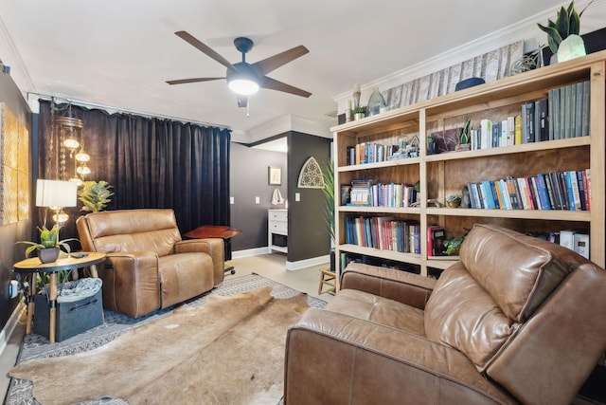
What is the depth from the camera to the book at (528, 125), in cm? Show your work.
Edges: (527, 102), (527, 142)
True size parallel to the image plane: about 24.7 cm
Size in pixels = 142 - 102 = 40 px
Focal length: about 270 px
Distance from the camera = focal length * true size / size in pixels = 270 * 24.7 / 40 = 166.7 cm
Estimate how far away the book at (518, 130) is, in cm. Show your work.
Edges: (518, 115), (518, 144)
True size parallel to the image plane: about 18.6 cm
Size in pixels = 144 - 115 = 29 px
Distance from the camera = focal length * true size / size in pixels = 270 * 18.6 / 29 = 173.2 cm
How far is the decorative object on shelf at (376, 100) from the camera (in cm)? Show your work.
Edges: (376, 88), (376, 114)
True size parallel to the image plane: about 24.2 cm
Size in pixels = 114 - 88 = 26 px
Distance from the camera = focal length * true size / size in pixels = 270 * 24.2 / 26 = 251.3 cm
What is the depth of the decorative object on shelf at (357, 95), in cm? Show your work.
Edges: (356, 84), (356, 110)
True size parallel to the image plane: about 25.3 cm
Size in pixels = 110 - 84 = 26 px
Distance from the camera = focal length * true size / size in pixels = 270 * 25.3 / 26 = 262.7 cm
